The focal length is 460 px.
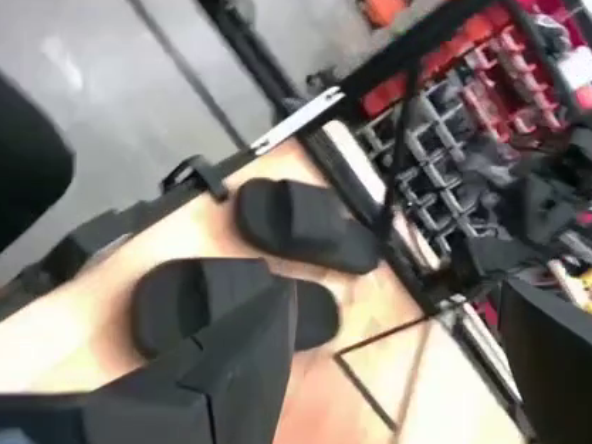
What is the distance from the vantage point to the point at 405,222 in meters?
0.843

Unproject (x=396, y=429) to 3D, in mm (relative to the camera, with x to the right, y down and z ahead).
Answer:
(130, 267, 578)

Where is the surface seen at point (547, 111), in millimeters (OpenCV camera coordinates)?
(1101, -486, 1884)

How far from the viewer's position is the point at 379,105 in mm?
2324

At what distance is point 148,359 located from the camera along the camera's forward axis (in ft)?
1.285

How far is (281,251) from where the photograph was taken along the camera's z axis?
0.548 meters

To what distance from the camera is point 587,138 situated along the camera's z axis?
16.69 inches

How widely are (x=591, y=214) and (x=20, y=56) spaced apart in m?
1.499

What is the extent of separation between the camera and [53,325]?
36.0 centimetres

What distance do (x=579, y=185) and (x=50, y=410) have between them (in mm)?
503

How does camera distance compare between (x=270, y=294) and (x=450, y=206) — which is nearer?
(x=270, y=294)

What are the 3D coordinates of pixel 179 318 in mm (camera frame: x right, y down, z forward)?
(-97, 82, 405)

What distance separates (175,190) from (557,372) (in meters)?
0.472

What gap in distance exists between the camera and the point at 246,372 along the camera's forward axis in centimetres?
7.2

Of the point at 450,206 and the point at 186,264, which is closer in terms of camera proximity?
the point at 186,264

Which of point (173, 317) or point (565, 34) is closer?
point (173, 317)

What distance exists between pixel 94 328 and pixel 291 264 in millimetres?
255

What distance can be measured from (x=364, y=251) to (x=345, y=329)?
0.392 ft

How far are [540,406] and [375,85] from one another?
60.6 cm

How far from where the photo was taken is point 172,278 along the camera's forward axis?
419 mm

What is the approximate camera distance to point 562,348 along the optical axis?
0.072 meters

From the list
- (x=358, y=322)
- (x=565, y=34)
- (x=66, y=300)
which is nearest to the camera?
(x=66, y=300)

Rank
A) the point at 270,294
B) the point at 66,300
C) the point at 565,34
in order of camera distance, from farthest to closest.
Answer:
the point at 565,34 > the point at 66,300 > the point at 270,294
